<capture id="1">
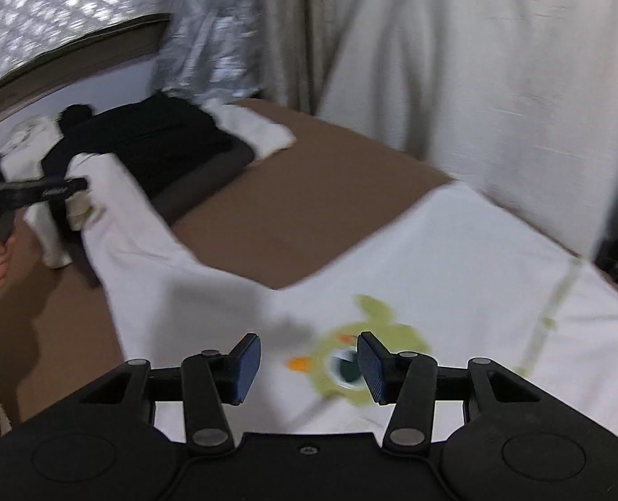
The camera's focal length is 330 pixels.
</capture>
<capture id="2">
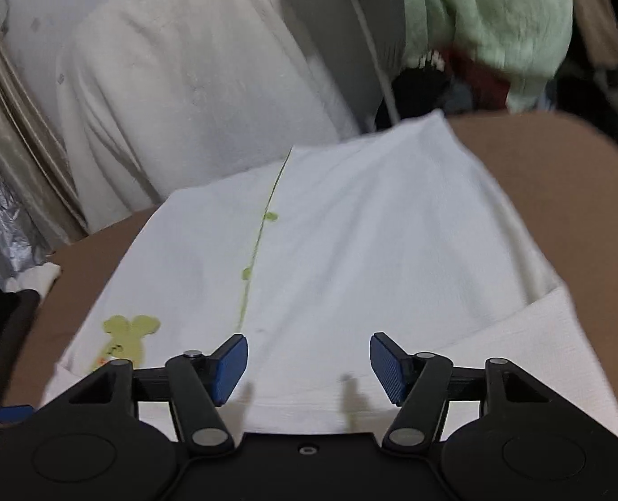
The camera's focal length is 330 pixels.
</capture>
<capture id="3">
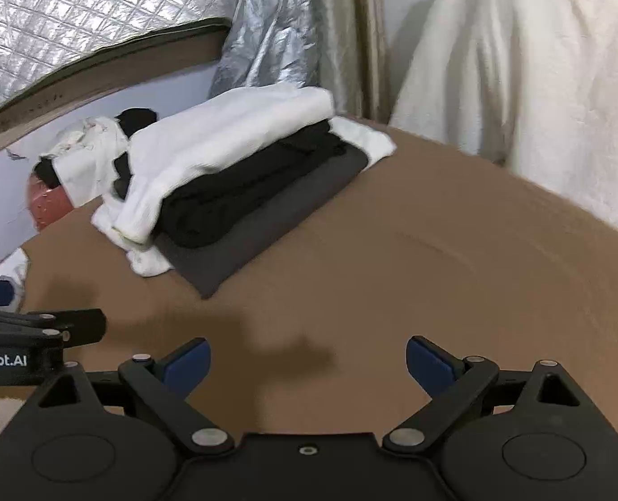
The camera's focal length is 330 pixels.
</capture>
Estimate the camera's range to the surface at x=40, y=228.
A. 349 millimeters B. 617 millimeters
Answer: B. 617 millimeters
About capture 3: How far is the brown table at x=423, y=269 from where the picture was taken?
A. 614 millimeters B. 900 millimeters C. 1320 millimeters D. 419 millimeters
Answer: D. 419 millimeters
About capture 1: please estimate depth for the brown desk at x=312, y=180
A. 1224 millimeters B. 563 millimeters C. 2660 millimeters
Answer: B. 563 millimeters
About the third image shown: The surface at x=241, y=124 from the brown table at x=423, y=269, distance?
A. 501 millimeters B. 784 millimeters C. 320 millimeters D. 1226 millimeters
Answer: C. 320 millimeters
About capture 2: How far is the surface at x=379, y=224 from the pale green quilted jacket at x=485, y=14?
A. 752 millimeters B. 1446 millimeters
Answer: A. 752 millimeters
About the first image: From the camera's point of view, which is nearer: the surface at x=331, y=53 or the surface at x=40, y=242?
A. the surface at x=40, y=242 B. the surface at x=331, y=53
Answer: A. the surface at x=40, y=242
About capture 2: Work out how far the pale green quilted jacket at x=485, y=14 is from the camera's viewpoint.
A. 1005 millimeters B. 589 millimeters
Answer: B. 589 millimeters
